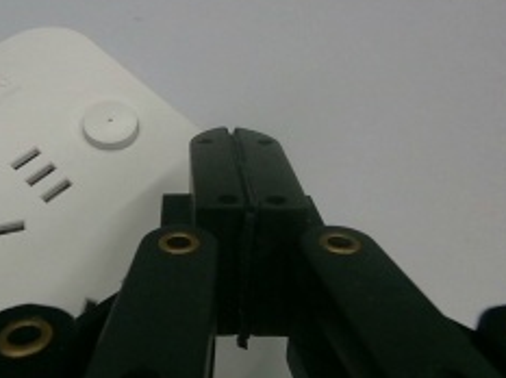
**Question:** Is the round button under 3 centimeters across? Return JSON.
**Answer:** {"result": true}

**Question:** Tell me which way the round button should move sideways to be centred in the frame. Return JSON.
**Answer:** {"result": "right"}

